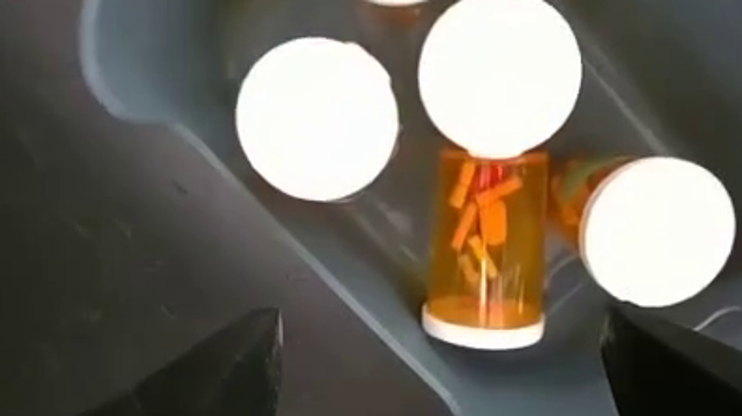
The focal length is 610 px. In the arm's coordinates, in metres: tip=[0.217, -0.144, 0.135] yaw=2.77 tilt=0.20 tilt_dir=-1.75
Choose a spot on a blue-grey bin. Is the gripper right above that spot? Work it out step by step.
Blue-grey bin: at (177, 12)
Going straight down, the gripper lands at: (438, 227)
Error right in the picture ≈ -0.083 m
Error up in the picture ≈ 0.073 m
Picture right, in the arm's axes = (cos(yaw), sin(yaw)) = (cos(2.77), sin(2.77)) = (-0.932, 0.363)
Picture up, in the arm's axes = (-sin(yaw), cos(yaw)) = (-0.363, -0.932)
Move = error right · picture right + error up · picture up = -0.083 · (-0.932, 0.363) + 0.073 · (-0.363, -0.932) = (0.051, -0.098) m
Target = tip + move = (0.217, -0.144) + (0.051, -0.098) = (0.268, -0.242) m
Length of the move = √(0.051² + (-0.098)²) = 0.110 m
Lined up (within 0.02 m)? 0.110 ≥ 0.02, so no
